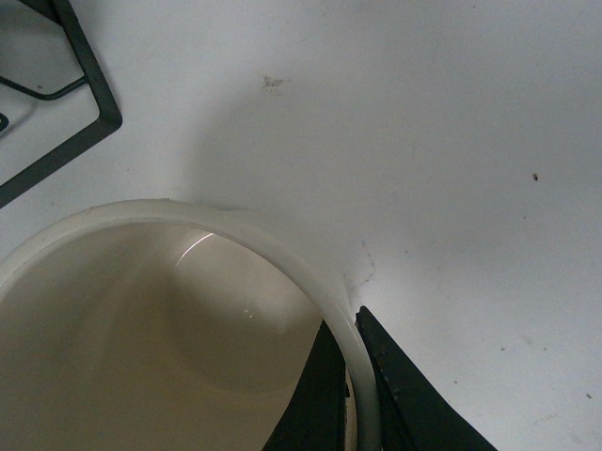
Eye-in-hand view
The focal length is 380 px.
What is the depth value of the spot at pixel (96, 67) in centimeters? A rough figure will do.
Depth: 18 cm.
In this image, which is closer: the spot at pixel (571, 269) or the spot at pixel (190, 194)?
That would be the spot at pixel (571, 269).
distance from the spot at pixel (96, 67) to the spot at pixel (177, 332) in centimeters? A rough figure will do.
Best guess: 14 cm.
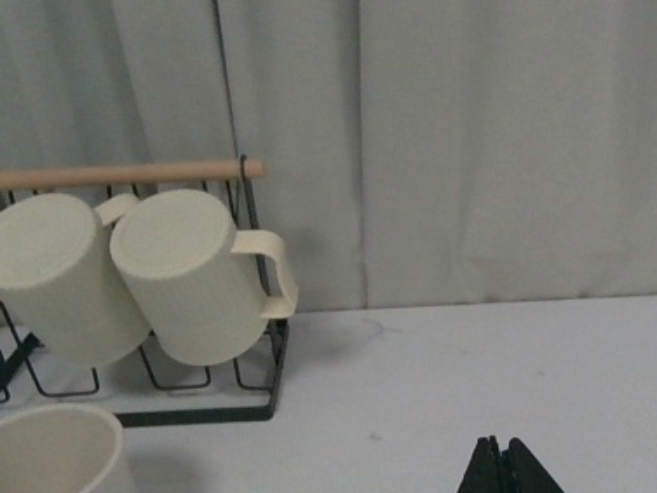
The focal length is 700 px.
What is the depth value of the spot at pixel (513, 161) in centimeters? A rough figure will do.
Depth: 53 cm.
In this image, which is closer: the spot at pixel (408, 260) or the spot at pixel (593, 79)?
That would be the spot at pixel (593, 79).
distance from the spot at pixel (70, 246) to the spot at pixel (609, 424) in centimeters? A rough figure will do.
Best guess: 37 cm.
